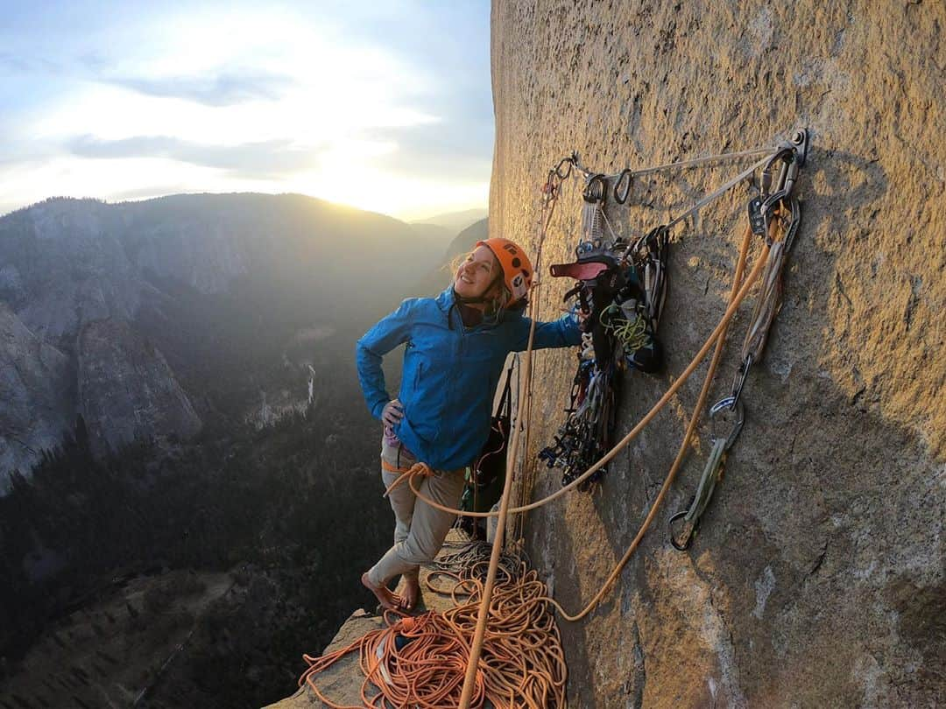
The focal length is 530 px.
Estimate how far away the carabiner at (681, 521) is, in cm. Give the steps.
Opposite edges: (692, 494), (675, 549)
True size ~ 17.3 cm
Apparent size = sqrt((692 - 675)**2 + (549 - 494)**2) = 58 px
Distance = focal length * true size / apparent size = 530 * 17.3 / 58 = 158.1 cm
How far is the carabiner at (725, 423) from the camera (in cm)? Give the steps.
Opposite edges: (727, 396), (727, 450)
True size ~ 14.1 cm
Apparent size = 450 - 396 = 54 px
Distance = focal length * true size / apparent size = 530 * 14.1 / 54 = 138.4 cm
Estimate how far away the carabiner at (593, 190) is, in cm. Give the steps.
Opposite edges: (595, 173), (595, 203)
True size ~ 13.4 cm
Apparent size = 203 - 173 = 30 px
Distance = focal length * true size / apparent size = 530 * 13.4 / 30 = 236.7 cm
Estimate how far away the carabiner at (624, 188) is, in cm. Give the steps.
Opposite edges: (627, 168), (617, 204)
True size ~ 14.8 cm
Apparent size = sqrt((627 - 617)**2 + (204 - 168)**2) = 37 px
Distance = focal length * true size / apparent size = 530 * 14.8 / 37 = 212.0 cm
